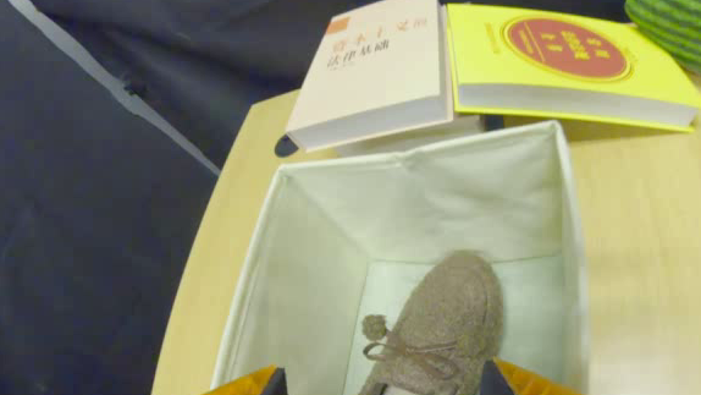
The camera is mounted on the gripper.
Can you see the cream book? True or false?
true
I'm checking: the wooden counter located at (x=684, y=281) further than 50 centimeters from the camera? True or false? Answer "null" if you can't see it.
false
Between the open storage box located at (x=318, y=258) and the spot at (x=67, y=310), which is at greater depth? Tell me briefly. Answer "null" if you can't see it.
Looks like the spot at (x=67, y=310).
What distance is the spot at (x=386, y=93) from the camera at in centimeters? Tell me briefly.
Around 36.9 centimeters.
